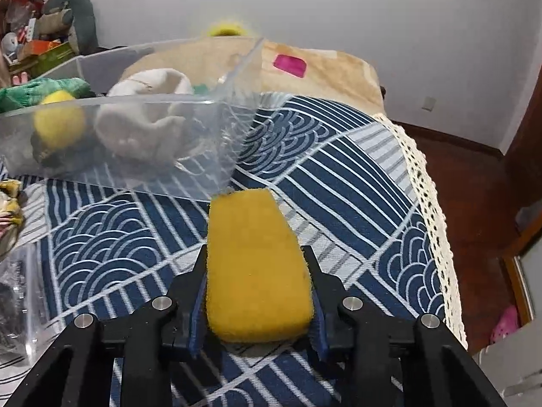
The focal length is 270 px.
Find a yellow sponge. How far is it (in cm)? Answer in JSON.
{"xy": [257, 270], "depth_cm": 9.2}
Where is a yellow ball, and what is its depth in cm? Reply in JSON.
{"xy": [58, 120], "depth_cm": 13.5}
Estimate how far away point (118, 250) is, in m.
0.139
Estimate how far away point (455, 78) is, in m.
1.208
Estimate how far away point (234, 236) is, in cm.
10.6
